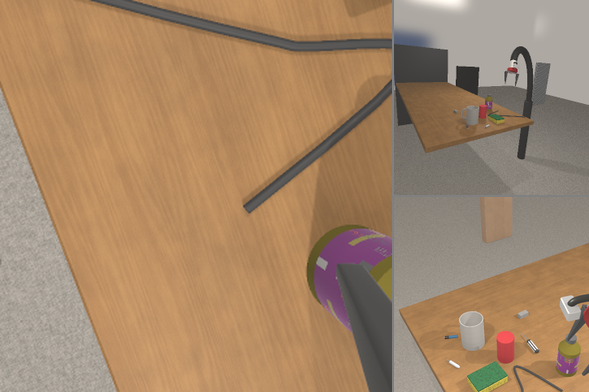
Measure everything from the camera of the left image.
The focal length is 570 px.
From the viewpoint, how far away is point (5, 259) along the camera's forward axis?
1.024 meters

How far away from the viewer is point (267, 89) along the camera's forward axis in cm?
37.3

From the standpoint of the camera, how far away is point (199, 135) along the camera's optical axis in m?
0.371

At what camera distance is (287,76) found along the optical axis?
0.374 meters

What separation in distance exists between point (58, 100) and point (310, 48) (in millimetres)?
166

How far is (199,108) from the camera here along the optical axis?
1.209ft

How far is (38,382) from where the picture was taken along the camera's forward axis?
1063mm

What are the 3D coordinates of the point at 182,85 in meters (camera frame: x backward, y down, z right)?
(-0.365, -0.071, -0.009)

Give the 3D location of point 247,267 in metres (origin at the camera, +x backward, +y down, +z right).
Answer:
(-0.388, 0.047, 0.035)

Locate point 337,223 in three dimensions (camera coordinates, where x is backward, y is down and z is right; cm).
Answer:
(-39.3, 1.8, 9.8)

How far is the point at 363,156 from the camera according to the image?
0.389 m

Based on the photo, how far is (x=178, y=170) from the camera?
1.221 feet

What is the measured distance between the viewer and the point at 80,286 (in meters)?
0.373
